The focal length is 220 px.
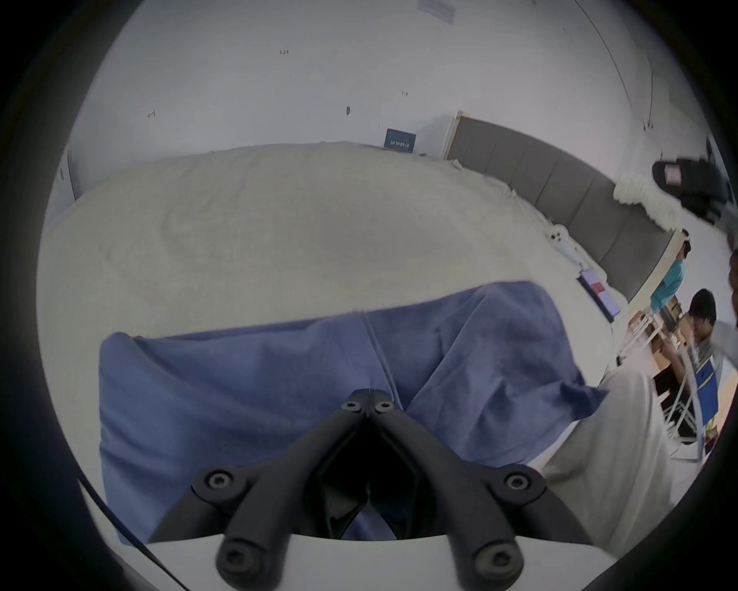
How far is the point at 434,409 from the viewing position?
0.13 meters

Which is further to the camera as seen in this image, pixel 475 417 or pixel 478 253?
pixel 478 253

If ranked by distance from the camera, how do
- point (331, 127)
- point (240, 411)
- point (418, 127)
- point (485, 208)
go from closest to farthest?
point (240, 411) → point (485, 208) → point (331, 127) → point (418, 127)

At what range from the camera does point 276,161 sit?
18.54 inches

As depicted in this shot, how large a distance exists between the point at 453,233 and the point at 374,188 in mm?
187

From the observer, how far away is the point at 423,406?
133 mm

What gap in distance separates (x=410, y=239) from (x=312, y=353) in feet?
0.71

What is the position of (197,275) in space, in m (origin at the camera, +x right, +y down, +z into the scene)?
(-0.176, -0.021, 0.177)

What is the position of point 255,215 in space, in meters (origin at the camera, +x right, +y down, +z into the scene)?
(-0.161, -0.113, 0.266)

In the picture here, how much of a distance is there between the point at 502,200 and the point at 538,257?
32.9 cm

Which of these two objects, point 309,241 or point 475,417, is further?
point 309,241

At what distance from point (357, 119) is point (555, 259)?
1.03m

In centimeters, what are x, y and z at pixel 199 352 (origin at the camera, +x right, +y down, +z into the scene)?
(-12.5, 4.1, 12.5)

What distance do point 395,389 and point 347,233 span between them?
20.4 centimetres

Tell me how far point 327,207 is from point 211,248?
0.18 m

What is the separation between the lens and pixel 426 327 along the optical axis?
0.603ft

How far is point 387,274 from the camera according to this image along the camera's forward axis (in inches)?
9.31

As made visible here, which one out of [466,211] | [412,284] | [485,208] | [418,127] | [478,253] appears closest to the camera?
[412,284]

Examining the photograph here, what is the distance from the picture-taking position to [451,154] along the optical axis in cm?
97.7

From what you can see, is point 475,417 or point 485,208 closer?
point 475,417

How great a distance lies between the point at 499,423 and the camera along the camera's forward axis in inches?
5.25

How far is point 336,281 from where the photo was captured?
215 mm

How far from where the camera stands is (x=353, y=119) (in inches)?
32.84
